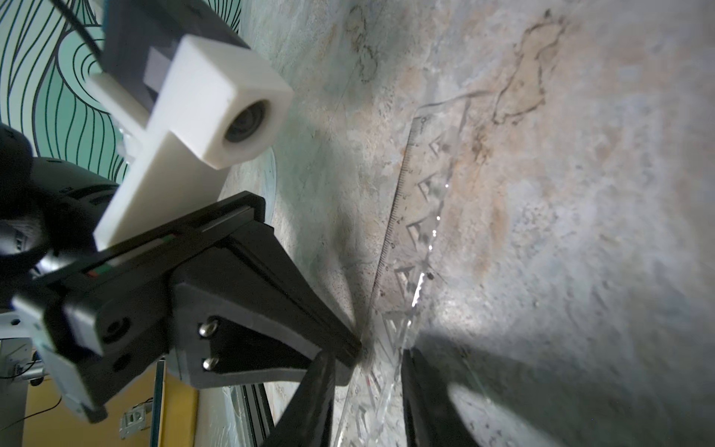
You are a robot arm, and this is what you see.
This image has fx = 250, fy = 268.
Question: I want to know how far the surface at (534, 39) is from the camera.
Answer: Around 0.065 meters

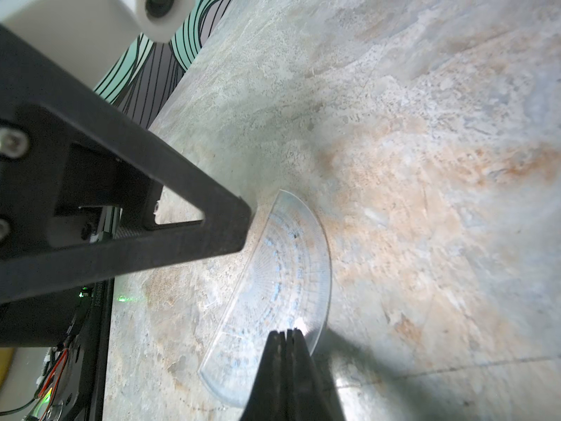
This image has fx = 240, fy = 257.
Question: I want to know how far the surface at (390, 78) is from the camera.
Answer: Around 0.123 meters

